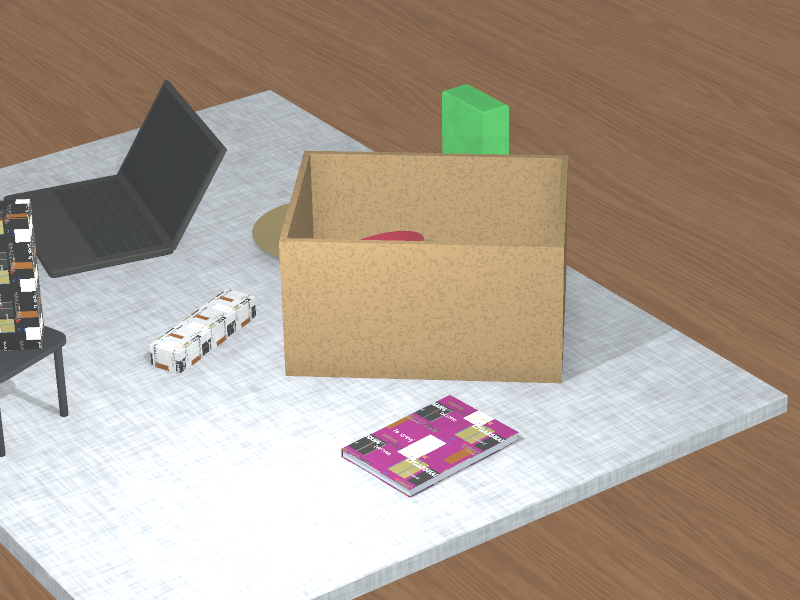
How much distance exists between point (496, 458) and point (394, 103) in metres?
3.202

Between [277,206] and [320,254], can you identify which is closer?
[320,254]

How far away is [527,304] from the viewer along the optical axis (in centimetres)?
326.3

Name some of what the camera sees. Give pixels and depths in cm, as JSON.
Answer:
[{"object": "box", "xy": [202, 331], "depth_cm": 339.8}, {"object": "book", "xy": [429, 445], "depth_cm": 315.7}]

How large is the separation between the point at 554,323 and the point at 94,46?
3634mm

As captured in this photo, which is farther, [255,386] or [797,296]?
[797,296]

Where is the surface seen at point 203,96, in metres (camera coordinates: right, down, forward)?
(-0.538, -0.557, 6.325)

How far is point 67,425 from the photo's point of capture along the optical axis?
3.245m

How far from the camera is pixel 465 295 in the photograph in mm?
3265

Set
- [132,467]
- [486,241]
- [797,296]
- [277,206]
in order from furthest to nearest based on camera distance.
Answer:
1. [797,296]
2. [277,206]
3. [486,241]
4. [132,467]

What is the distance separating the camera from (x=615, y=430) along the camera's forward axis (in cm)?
320.7

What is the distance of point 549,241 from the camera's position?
139.28 inches

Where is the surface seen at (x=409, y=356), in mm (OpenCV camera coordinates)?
(14, 81, 3320)

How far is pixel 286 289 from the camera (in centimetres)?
328.4

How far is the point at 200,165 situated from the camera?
12.106 feet

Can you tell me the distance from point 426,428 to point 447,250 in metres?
0.251

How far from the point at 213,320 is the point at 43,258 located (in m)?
0.387

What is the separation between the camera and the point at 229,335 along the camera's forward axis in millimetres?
3453
